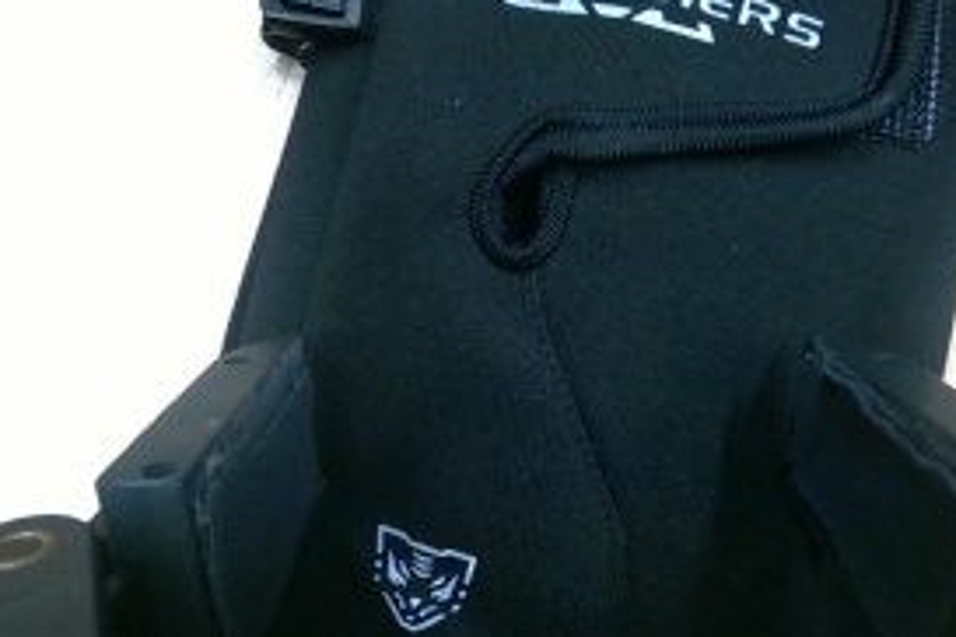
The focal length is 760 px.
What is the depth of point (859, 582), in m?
0.084
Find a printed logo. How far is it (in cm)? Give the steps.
Location: (425, 575)
Endpoints: (375, 569), (460, 601)
Span in pixels = sqrt((460 - 375)^2 + (601 - 569)^2) = 91 px
True span ≈ 1.1 cm
Distance = focal length * true span / span in pixels = 760 * 1.1 / 91 = 9.2 cm
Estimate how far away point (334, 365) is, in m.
0.094
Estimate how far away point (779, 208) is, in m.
0.097
